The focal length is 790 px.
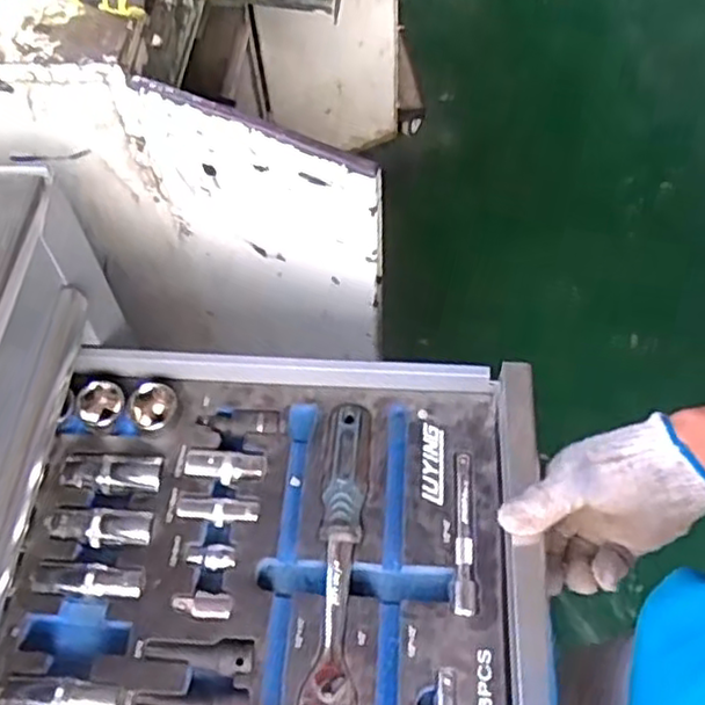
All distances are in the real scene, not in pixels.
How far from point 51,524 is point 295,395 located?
0.703 feet

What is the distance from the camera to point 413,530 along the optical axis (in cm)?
59.8

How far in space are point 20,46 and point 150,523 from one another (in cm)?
52.8

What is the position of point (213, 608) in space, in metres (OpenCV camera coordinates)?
(-0.101, 0.185, 0.573)

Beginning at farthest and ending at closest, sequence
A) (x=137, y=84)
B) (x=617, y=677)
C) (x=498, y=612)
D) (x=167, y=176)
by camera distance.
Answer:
(x=167, y=176)
(x=137, y=84)
(x=617, y=677)
(x=498, y=612)

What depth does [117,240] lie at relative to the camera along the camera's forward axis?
40.36 inches

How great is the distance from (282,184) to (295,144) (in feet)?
0.204

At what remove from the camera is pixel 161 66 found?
36.09 inches

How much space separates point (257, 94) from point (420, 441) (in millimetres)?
1089

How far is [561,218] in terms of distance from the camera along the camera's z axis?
2.053m

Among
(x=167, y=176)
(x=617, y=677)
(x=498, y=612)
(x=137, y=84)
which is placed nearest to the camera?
(x=498, y=612)

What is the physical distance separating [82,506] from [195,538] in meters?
0.094

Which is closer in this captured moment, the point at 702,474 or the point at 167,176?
the point at 702,474

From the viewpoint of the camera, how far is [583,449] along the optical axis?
0.560 meters

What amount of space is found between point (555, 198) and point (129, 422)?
163.3cm

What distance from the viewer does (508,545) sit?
1.879ft

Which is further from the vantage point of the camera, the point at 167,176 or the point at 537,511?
the point at 167,176

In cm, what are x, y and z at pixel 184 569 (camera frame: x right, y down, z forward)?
(-12.4, 16.1, 58.4)

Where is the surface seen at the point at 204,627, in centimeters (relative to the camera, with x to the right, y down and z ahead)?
(-10.6, 19.6, 56.5)

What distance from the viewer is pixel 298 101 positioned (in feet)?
5.288

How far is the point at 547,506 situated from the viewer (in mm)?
543

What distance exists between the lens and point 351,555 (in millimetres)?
589

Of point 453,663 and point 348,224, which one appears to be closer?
point 453,663
